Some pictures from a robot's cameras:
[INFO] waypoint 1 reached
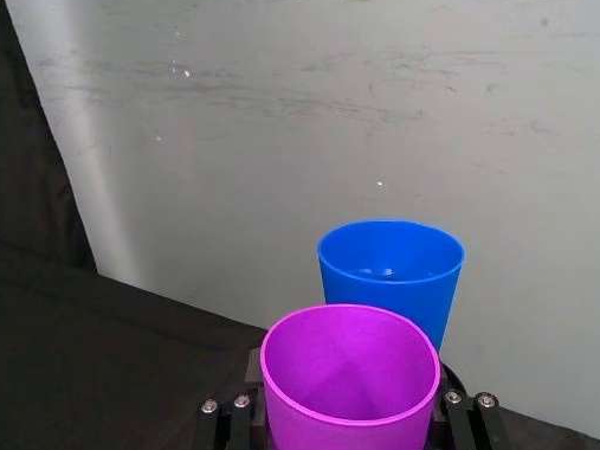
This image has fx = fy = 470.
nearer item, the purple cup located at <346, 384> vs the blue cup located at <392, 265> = purple cup
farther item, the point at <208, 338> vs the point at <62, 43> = point at <62, 43>
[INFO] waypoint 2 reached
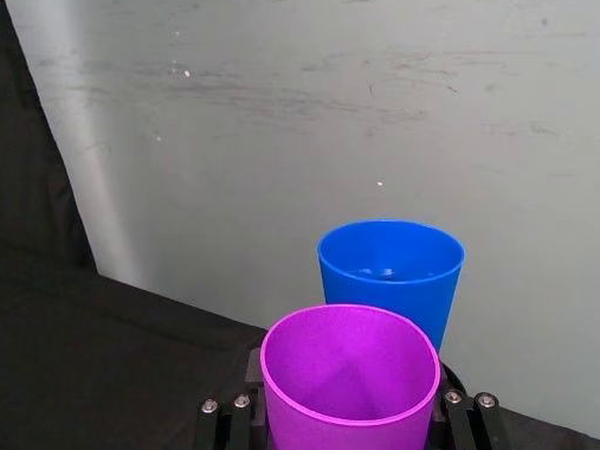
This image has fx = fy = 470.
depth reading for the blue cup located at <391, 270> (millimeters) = 232
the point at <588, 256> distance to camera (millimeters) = 555
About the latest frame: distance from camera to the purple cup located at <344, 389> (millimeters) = 162
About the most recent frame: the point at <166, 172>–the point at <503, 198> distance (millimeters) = 566
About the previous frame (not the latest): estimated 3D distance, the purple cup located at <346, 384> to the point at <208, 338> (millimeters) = 290
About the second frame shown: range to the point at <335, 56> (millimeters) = 602
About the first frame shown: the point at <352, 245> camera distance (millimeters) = 227
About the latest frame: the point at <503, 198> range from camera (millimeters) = 574
